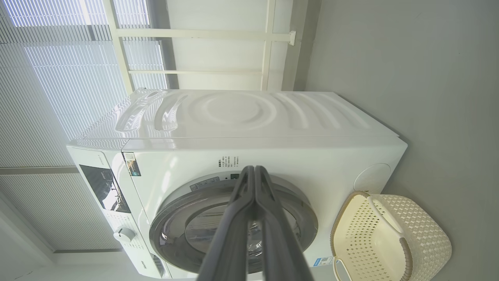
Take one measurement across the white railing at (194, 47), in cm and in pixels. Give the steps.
Actual size ≈ 94.2 cm
Edges: (114, 47), (271, 47)
Size in the image = 271 - 114 = 157 px
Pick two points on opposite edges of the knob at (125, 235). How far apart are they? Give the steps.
Actual size ≈ 5.9 cm
Edges: (115, 230), (132, 239)
Size in the image = √((132 - 115)² + (239 - 230)²) = 19 px
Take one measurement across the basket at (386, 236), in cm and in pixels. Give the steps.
Actual size ≈ 31.1 cm
Edges: (330, 236), (446, 236)
Size in the image = 446 - 330 = 116 px
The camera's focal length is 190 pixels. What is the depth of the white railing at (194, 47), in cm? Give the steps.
Depth = focal length · actual size / size in the image = 190 · 94.2 / 157 = 114.0 cm
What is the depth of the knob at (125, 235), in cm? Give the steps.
Depth = focal length · actual size / size in the image = 190 · 5.9 / 19 = 59.0 cm
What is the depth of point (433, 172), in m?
0.443
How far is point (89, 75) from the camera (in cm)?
129.1
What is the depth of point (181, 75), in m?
1.332
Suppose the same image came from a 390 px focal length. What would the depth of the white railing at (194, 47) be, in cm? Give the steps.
Depth = focal length · actual size / size in the image = 390 · 94.2 / 157 = 234.0 cm
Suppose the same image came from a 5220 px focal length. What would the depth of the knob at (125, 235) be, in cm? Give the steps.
Depth = focal length · actual size / size in the image = 5220 · 5.9 / 19 = 1620.9 cm
